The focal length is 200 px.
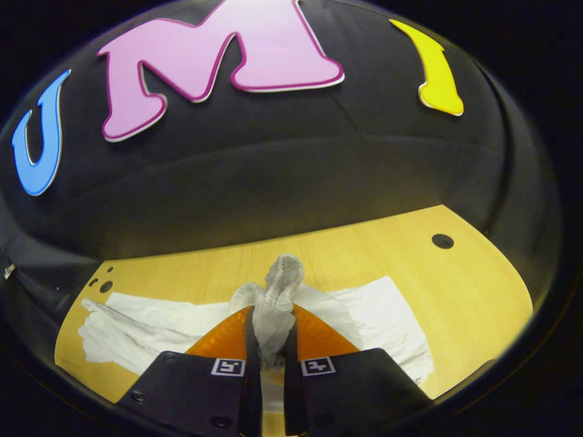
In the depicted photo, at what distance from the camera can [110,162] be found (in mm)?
216

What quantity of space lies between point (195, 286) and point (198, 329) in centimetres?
13.0

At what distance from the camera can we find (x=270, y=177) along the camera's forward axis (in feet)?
1.059

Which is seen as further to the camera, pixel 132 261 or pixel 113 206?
pixel 132 261

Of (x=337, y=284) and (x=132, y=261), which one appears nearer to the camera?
(x=337, y=284)

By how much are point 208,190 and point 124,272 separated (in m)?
0.413

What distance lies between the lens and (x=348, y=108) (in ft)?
0.813

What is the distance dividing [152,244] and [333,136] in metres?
0.488

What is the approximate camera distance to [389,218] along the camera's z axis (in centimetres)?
45.7

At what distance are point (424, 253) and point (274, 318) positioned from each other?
36.0cm

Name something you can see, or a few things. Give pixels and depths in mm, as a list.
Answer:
- trousers [161,328]: 239 mm

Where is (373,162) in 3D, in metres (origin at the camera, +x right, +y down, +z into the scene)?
(0.157, -0.118, 0.330)

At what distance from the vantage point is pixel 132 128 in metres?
0.189

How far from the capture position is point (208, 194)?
1.060ft

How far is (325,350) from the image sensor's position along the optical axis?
0.238 ft

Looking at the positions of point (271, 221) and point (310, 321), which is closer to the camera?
point (310, 321)

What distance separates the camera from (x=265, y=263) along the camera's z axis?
0.399 meters

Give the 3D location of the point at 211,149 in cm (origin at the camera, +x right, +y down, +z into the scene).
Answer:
(-11.8, -12.2, 26.2)
